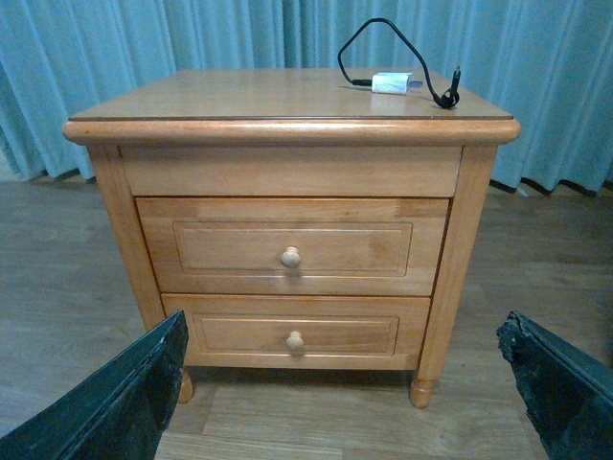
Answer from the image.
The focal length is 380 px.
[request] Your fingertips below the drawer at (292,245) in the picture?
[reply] yes
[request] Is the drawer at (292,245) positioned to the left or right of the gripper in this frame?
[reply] left
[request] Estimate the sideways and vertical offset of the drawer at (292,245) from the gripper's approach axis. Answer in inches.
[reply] 1.1 left and 7.0 down
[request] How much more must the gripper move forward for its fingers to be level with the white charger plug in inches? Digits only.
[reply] 16.8
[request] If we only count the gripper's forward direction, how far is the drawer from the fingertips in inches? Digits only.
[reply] 12.8
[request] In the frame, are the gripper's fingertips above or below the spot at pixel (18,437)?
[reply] above
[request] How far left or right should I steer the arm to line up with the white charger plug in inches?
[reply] 3.8 right
